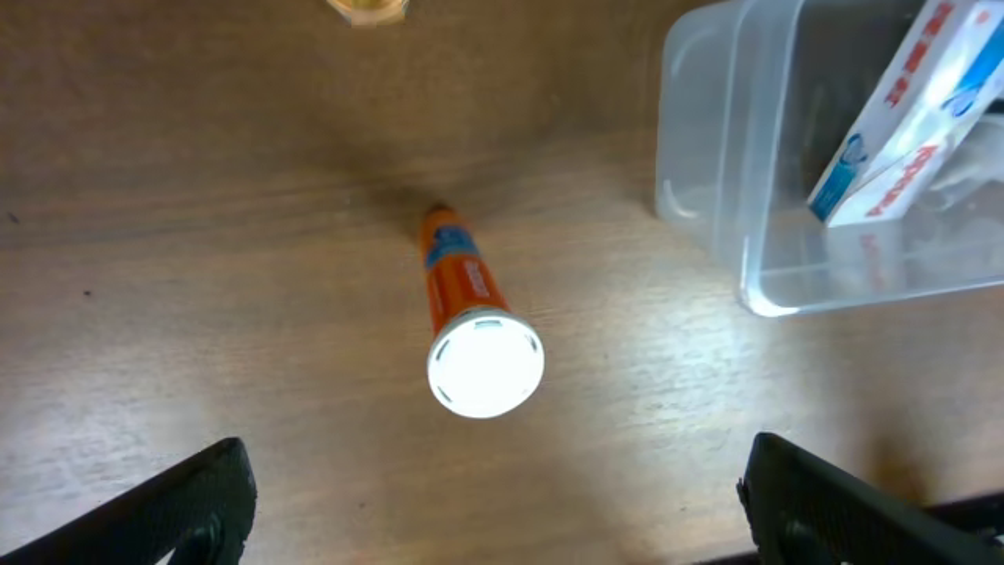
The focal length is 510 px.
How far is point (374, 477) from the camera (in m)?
0.321
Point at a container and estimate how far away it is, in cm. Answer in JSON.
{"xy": [775, 63], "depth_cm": 17.8}
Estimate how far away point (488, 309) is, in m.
0.148
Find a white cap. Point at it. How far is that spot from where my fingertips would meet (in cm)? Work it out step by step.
Where the fingertips would meet: at (498, 464), depth ≈ 9.5 cm
White cap: at (487, 355), depth ≈ 14.5 cm
Forward = object depth - fingertip depth = 14.5 - 9.5 = 5.0 cm
Right of the fingertips ≈ -0.4 cm
Down from the fingertips ≈ -1.3 cm
Distance = √(forward² + right² + down²) = √(5.0² + (-0.4)² + (-1.3)²) = 5.2 cm
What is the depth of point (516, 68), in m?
0.252
